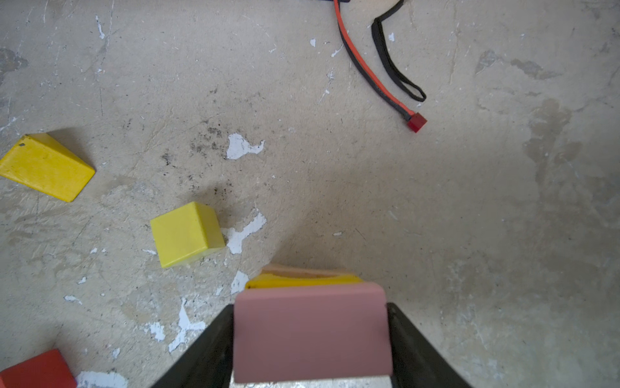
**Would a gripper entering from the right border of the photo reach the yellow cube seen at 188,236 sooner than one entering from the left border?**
no

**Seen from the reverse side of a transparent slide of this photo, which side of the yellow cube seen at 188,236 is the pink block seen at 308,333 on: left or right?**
left

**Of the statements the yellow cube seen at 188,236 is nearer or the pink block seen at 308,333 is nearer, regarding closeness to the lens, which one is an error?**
the yellow cube is nearer

